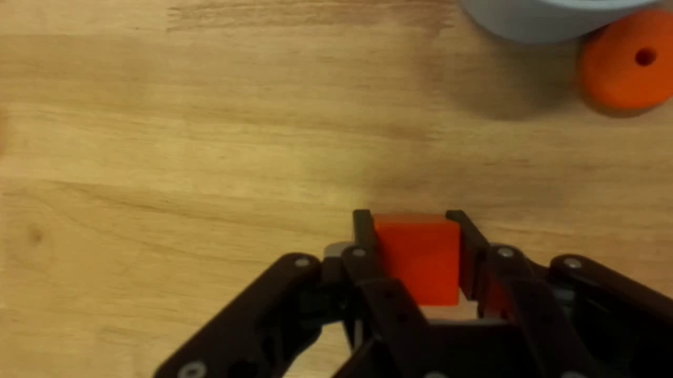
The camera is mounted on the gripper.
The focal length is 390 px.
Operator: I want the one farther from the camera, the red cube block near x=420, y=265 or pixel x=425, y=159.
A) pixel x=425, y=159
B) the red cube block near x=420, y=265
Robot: A) pixel x=425, y=159
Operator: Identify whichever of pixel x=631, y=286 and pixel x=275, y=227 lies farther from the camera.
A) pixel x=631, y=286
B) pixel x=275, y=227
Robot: B) pixel x=275, y=227
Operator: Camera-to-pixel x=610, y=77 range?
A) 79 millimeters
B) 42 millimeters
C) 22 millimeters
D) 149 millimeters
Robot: D) 149 millimeters
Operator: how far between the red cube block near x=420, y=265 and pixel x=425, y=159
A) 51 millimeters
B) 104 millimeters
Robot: A) 51 millimeters
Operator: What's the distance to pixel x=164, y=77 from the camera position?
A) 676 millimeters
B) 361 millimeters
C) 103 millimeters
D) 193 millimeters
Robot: D) 193 millimeters
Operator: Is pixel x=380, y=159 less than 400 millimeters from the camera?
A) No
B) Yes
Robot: B) Yes
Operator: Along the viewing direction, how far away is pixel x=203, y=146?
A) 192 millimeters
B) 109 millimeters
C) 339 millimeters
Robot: A) 192 millimeters
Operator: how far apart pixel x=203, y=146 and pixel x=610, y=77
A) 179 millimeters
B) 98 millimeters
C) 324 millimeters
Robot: A) 179 millimeters
